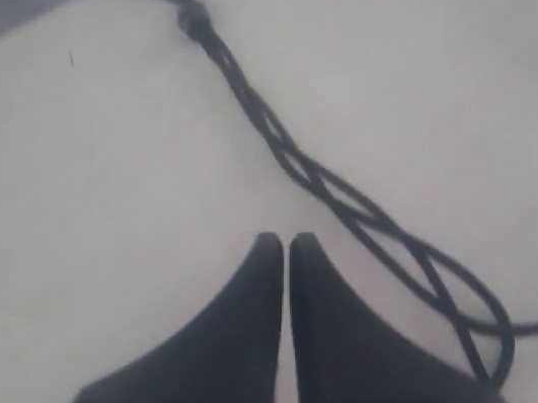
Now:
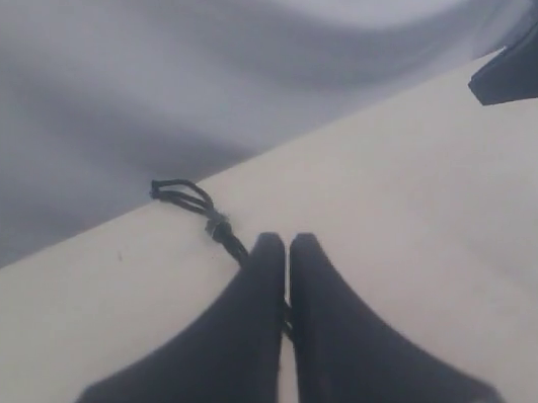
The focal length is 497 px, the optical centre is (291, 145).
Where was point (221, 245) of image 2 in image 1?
[199, 46]
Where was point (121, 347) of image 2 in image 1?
[80, 172]
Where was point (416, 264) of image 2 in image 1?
[451, 66]
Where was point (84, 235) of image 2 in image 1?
[26, 28]
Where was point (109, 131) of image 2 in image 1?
out of view
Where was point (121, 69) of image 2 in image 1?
out of view
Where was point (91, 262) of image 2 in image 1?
[37, 64]
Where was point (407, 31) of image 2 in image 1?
out of view
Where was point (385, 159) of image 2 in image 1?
out of view
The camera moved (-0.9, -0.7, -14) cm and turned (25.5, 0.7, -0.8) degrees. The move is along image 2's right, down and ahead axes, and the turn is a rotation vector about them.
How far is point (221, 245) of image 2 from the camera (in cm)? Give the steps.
Same point in image 1: (199, 46)
Lens distortion: small
With the camera's turn undone = (199, 46) rotated by (-25.5, -0.7, 0.8) degrees = (191, 270)
Parallax in x = 191 − 221 = -30 px
Pixels from centre = 191 − 291 = -100 px
Depth = (focal length × move right − pixels from centre × move ahead) / parallax = (497 × (-0.9) − (-100) × (-14)) / (-30) = (-447.3 − 1400) / (-30) = -1847.3 / (-30) = 61.6 cm
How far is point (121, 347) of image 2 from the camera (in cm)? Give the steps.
Same point in image 1: (80, 172)
Lens distortion: small
With the camera's turn undone = (80, 172) rotated by (-25.5, -0.7, 0.8) degrees = (41, 413)
Parallax in x = 41 − 121 = -80 px
Pixels from centre = 41 − 291 = -250 px
Depth = (focal length × move right − pixels from centre × move ahead) / parallax = (497 × (-0.9) − (-250) × (-14)) / (-80) = (-447.3 − 3500) / (-80) = -3947.3 / (-80) = 49.3 cm
